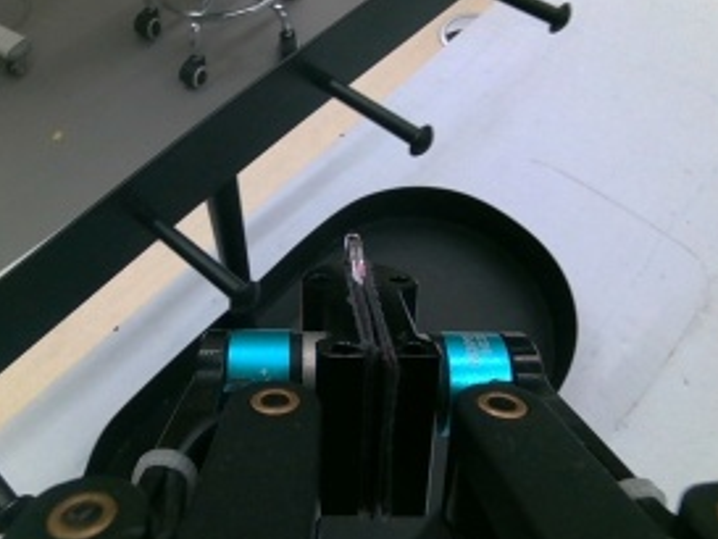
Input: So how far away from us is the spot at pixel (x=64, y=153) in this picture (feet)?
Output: 4.0 feet.
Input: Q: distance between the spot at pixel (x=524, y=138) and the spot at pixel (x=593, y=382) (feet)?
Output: 0.6 feet.
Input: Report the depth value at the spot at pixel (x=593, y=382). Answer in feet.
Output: 1.1 feet.
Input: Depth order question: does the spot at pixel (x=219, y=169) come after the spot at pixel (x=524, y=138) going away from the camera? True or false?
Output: False.
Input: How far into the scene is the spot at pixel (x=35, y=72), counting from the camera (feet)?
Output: 4.4 feet.
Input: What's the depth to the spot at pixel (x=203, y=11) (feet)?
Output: 4.5 feet.
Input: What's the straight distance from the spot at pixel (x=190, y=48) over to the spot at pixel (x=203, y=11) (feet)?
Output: 0.3 feet.
